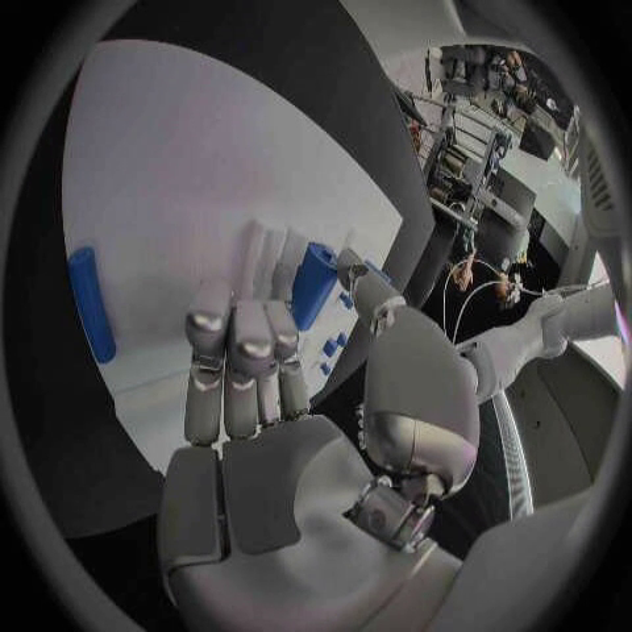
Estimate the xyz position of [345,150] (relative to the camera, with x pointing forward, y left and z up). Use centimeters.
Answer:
(12.8, -3.0, 11.5)

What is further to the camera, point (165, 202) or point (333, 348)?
point (333, 348)

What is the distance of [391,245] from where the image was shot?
309 millimetres

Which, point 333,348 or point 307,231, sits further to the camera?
point 333,348

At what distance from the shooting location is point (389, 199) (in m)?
0.22

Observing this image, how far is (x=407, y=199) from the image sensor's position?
259mm

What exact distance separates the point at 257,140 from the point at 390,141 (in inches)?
6.44

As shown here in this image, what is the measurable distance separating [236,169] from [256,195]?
0.065 ft

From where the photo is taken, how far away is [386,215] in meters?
0.23

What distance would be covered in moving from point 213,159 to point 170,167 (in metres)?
0.02

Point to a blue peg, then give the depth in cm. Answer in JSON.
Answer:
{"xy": [314, 283], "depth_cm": 14.6}

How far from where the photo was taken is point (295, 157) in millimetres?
104

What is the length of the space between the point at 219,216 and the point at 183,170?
0.103 ft

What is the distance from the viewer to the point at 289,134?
0.09 m

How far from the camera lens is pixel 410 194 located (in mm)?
257

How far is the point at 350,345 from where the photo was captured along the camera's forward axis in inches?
18.44

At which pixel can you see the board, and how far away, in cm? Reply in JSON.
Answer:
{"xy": [198, 159], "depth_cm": 6.7}

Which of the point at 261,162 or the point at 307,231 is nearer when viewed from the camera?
the point at 261,162

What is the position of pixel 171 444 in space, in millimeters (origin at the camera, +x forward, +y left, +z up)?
(147, 164, -122)
